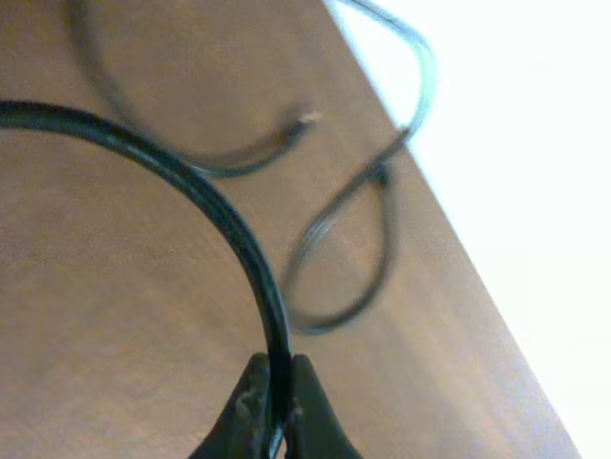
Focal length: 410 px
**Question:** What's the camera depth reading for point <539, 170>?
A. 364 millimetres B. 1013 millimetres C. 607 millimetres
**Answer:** A. 364 millimetres

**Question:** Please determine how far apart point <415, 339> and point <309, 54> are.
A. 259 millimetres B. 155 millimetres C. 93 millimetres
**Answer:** A. 259 millimetres

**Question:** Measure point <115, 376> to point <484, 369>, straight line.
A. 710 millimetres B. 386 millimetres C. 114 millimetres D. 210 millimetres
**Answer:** B. 386 millimetres

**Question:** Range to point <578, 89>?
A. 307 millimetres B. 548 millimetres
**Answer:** A. 307 millimetres

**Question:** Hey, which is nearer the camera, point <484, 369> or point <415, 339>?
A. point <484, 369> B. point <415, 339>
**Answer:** B. point <415, 339>

